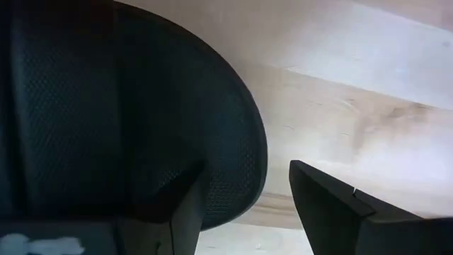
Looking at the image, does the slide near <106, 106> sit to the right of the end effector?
No.
